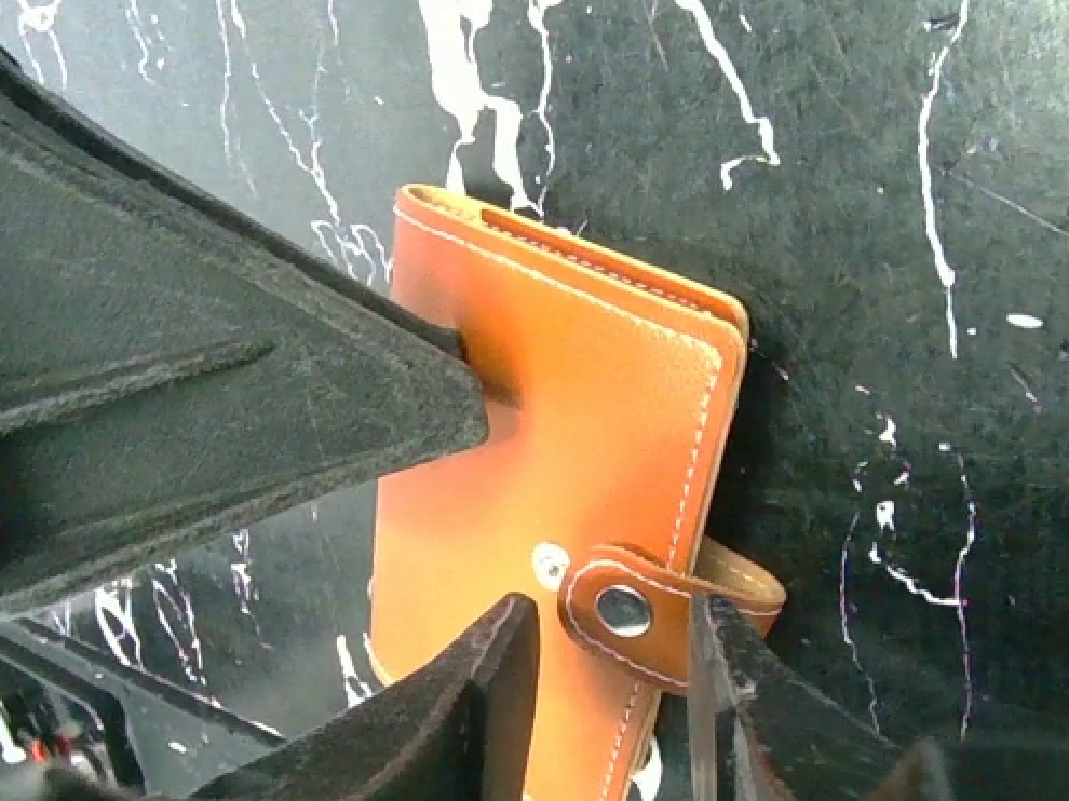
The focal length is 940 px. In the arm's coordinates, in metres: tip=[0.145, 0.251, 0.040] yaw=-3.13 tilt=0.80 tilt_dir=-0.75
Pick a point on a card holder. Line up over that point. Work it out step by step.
Card holder: at (556, 514)
Where the gripper would land: (629, 600)
Offset right in the image ≈ -0.019 m
Offset up in the image ≈ 0.009 m
Image right, in the arm's axes = (cos(yaw), sin(yaw)) = (cos(-3.13), sin(-3.13)) = (-1.000, -0.012)
Image up, in the arm's axes = (-sin(yaw), cos(yaw)) = (0.012, -1.000)
Move = offset right · image right + offset up · image up = -0.019 · (-1.000, -0.012) + 0.009 · (0.012, -1.000) = (0.019, -0.009) m
New position = tip + move = (0.145, 0.251) + (0.019, -0.009) = (0.164, 0.242) m
Length of the move = √(0.019² + (-0.009)²) = 0.021 m
Lined up to begin with (within 0.02 m)? 0.021 ≥ 0.02, so no
